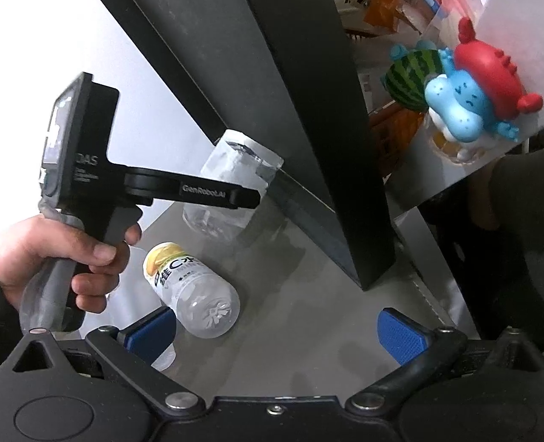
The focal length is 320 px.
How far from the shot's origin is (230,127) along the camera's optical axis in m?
0.47

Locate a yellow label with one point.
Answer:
(162, 259)

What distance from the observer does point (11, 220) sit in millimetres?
434

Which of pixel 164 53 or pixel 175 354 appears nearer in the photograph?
pixel 175 354

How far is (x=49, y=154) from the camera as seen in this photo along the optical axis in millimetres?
163

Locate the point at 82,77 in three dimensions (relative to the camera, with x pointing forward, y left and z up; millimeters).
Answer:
(140, 104, 80)

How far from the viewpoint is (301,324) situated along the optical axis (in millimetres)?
259

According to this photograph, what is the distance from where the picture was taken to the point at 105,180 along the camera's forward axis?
17.4cm

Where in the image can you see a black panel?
[289, 101]

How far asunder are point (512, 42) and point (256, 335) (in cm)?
27.9

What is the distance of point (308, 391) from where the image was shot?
8.66 inches

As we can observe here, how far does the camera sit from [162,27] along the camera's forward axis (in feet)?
1.03

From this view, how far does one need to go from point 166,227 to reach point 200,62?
251mm

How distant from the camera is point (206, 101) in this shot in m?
0.44

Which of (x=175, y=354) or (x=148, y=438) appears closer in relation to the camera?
(x=148, y=438)

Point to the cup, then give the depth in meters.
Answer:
(237, 164), 0.275 meters

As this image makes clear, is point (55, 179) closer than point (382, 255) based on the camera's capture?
Yes

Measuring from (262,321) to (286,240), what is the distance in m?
0.08

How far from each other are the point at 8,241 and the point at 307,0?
21.2 cm

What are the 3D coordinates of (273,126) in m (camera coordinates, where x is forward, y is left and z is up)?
(0.275, -0.001, 0.084)
